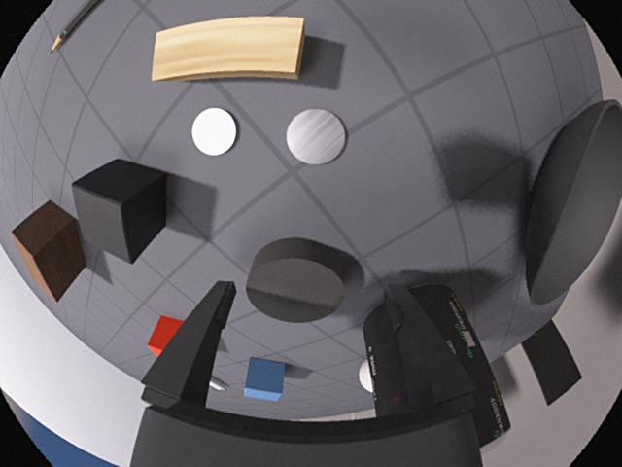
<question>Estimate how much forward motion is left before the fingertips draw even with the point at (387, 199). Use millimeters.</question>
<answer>15 millimeters.</answer>
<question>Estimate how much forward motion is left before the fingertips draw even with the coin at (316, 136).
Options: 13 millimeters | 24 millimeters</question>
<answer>13 millimeters</answer>
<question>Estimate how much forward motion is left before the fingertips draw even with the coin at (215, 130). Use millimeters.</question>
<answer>12 millimeters.</answer>
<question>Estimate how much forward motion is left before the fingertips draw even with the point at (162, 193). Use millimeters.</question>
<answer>10 millimeters.</answer>
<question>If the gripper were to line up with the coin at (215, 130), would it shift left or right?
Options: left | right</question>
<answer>left</answer>
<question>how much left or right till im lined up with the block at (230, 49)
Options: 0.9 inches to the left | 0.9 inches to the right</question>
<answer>0.9 inches to the left</answer>
